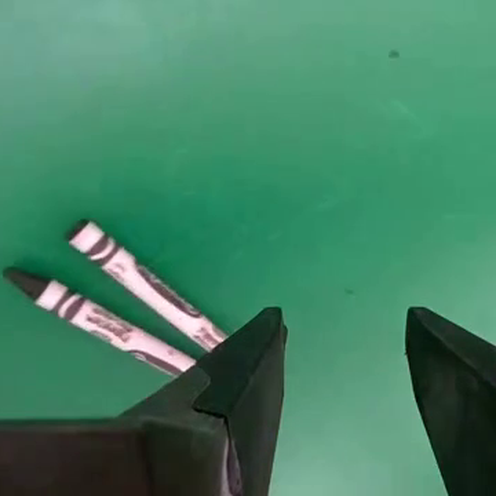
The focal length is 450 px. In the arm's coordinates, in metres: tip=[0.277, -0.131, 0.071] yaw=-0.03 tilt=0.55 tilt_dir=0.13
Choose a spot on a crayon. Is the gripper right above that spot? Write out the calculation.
Crayon: pixel (75, 309)
Going straight down, the gripper lands at: (238, 265)
Error right in the picture ≈ -0.055 m
Error up in the picture ≈ -0.006 m
Picture right, in the arm's axes = (cos(yaw), sin(yaw)) = (cos(-0.03), sin(-0.03)) = (1.000, -0.030)
Picture up, in the arm's axes = (-sin(yaw), cos(yaw)) = (0.030, 1.000)
Move = error right × picture right + error up × picture up = -0.055 × (1.000, -0.030) + (-0.006) × (0.030, 1.000) = (-0.055, -0.004) m
Goal = tip + move = (0.277, -0.131) + (-0.055, -0.004) = (0.222, -0.135) m
Distance to move = √((-0.055)² + (-0.004)²) = 0.055 m
Lined up (within 0.02 m)? 0.055 ≥ 0.02, so no
